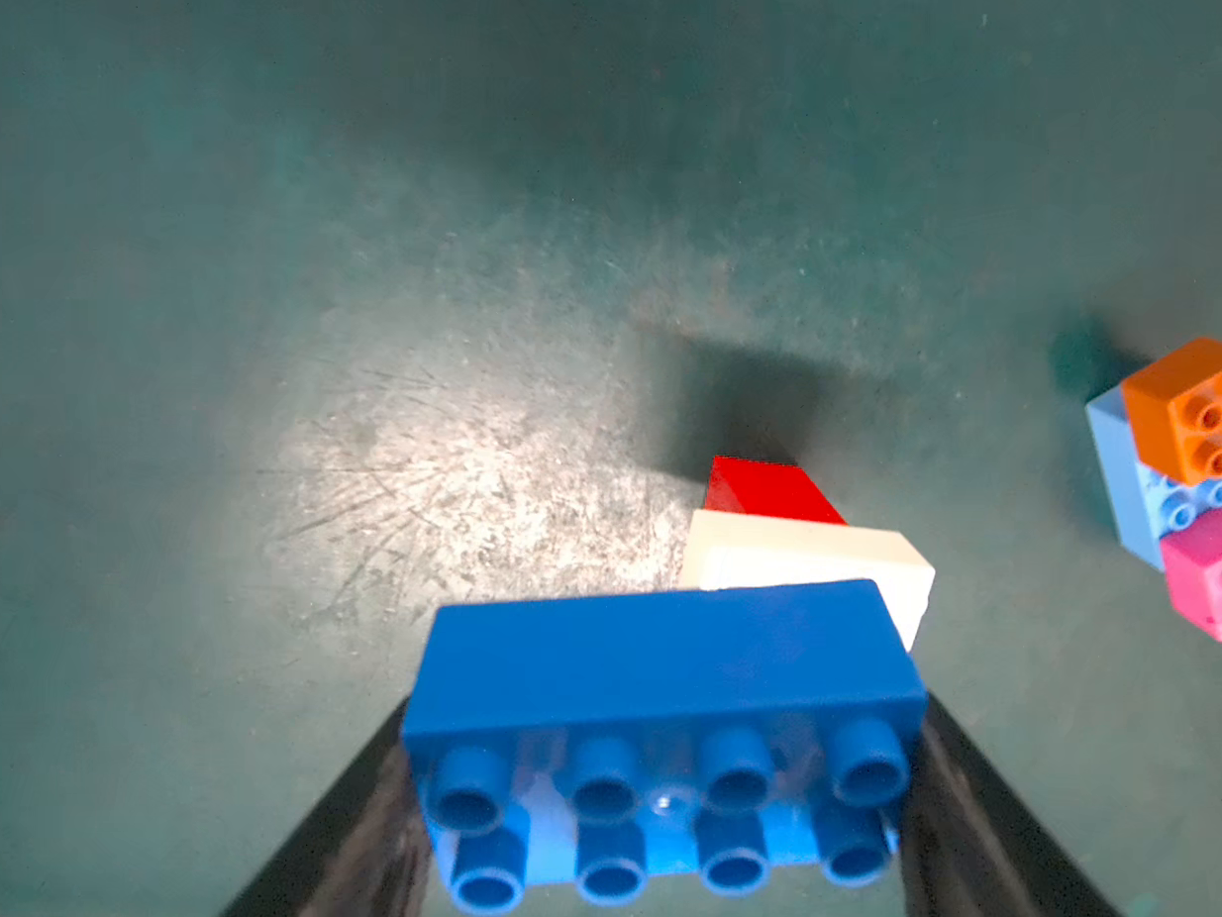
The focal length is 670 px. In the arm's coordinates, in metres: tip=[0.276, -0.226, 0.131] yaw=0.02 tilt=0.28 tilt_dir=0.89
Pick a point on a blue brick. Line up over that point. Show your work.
Blue brick: at (631, 739)
Spot straight below the gripper: (661, 749)
Error right in the picture ≈ -0.006 m
Error up in the picture ≈ 0.014 m
Picture right, in the arm's axes = (cos(yaw), sin(yaw)) = (cos(0.02), sin(0.02)) = (1.000, 0.020)
Picture up, in the arm's axes = (-sin(yaw), cos(yaw)) = (-0.020, 1.000)
Move = error right * picture right + error up * picture up = -0.006 * (1.000, 0.020) + 0.014 * (-0.020, 1.000) = (-0.006, 0.014) m
Target = tip + move = (0.276, -0.226) + (-0.006, 0.014) = (0.270, -0.212) m
Length of the move = sqrt((-0.006)^2 + 0.014^2) = 0.015 m
Already lined up (within 0.02 m)? 0.015 < 0.02, so yes
